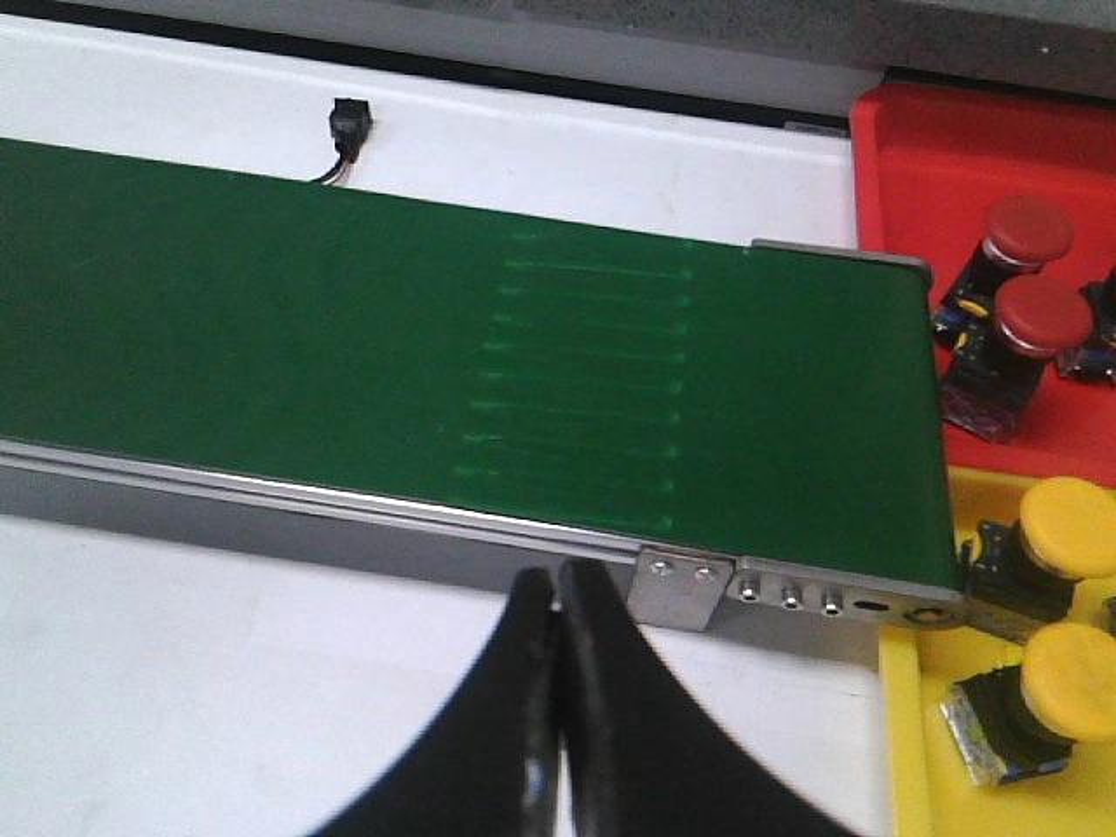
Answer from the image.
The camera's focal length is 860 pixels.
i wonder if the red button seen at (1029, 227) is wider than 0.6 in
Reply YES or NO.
YES
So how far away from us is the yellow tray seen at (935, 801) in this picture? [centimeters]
31.7
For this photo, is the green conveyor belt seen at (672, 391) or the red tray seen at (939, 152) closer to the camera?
green conveyor belt
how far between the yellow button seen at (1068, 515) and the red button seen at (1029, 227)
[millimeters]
142
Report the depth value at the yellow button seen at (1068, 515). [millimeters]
300
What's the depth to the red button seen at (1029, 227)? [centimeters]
37.8
